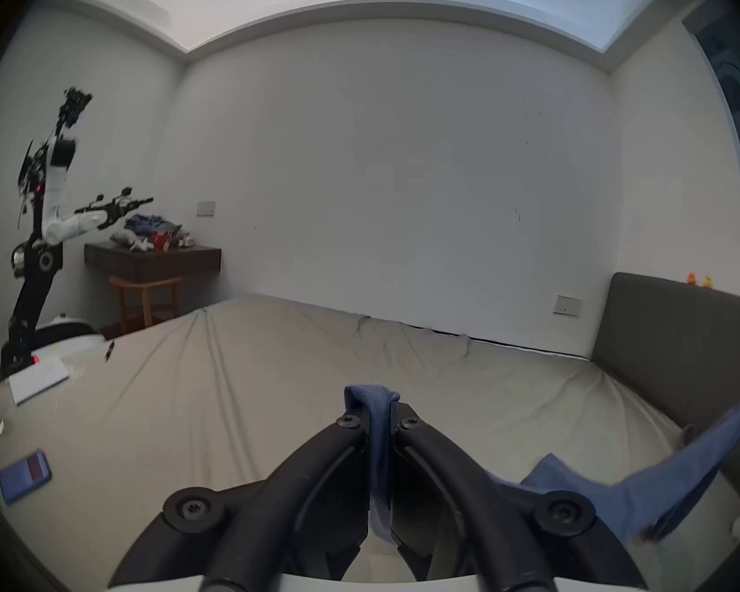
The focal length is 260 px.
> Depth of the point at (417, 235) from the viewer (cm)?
Around 117.3 cm.
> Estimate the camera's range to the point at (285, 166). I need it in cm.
I'd estimate 123.5 cm.
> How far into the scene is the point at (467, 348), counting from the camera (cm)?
Roughly 104.1 cm from the viewpoint.
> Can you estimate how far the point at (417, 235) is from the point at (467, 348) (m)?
My estimate is 0.566 m.
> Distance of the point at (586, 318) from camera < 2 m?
yes
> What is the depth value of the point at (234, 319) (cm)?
I'd say 97.0 cm.
